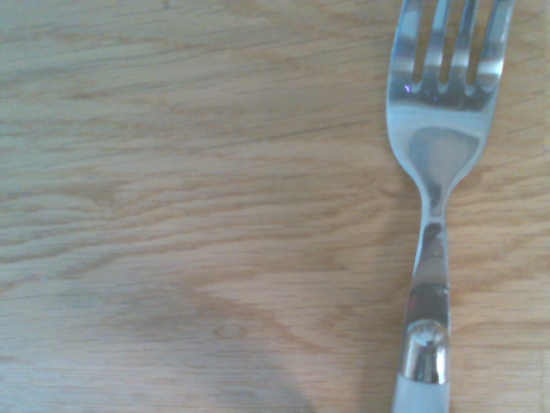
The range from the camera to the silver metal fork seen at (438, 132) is 13.5 centimeters.
